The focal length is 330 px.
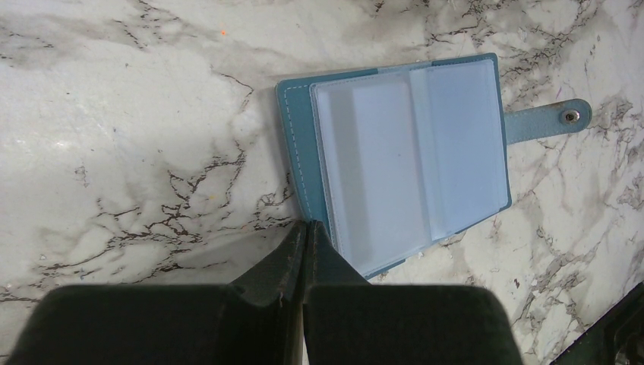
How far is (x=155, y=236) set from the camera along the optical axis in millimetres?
123

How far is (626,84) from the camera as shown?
0.33 metres

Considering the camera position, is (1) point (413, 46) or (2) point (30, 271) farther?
(1) point (413, 46)

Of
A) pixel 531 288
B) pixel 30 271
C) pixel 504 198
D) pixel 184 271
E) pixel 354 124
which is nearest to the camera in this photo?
pixel 30 271

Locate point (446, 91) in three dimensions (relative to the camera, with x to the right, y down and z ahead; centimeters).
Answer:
(7.0, -5.4, 18.8)

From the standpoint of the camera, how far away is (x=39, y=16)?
0.335 feet

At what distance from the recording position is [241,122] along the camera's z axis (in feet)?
0.45

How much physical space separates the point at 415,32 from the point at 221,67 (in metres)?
0.11

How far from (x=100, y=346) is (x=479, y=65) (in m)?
0.22

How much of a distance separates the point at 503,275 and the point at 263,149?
8.02 inches

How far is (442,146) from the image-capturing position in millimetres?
189

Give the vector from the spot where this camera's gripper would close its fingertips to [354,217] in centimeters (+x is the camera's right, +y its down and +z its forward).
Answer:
(2.2, -0.3, 1.3)

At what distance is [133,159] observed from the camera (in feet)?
0.39

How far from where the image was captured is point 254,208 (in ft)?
0.47

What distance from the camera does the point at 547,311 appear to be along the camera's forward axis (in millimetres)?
279

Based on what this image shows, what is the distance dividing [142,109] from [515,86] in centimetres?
23.6

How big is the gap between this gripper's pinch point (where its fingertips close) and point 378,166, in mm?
48

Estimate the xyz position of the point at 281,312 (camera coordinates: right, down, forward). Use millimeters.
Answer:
(-6, 18, 47)

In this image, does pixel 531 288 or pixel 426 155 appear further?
pixel 531 288

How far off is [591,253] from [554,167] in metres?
0.12

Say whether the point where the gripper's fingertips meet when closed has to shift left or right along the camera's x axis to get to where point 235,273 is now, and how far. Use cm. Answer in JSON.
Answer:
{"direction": "left", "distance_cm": 3.1}

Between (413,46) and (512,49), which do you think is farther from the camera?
(512,49)

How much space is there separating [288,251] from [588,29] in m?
0.34

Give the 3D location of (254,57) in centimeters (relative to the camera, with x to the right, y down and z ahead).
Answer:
(-2.9, -5.4, 13.7)

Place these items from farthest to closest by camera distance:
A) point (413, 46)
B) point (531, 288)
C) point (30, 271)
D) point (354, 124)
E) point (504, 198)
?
point (531, 288)
point (504, 198)
point (413, 46)
point (354, 124)
point (30, 271)

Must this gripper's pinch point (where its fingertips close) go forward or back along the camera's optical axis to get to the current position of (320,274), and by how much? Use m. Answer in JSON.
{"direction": "back", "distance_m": 0.064}

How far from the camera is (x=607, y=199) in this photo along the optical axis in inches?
12.72
